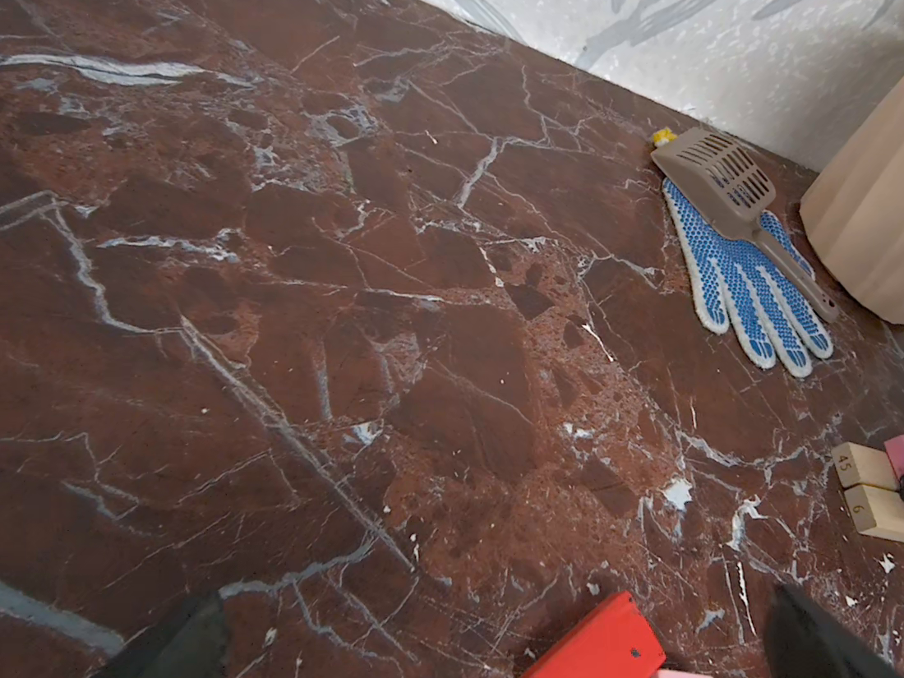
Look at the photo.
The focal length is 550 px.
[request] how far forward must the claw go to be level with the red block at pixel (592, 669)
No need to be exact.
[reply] 3 inches
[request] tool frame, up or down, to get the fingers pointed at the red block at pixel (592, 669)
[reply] down
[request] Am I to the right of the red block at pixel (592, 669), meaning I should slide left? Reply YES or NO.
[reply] NO
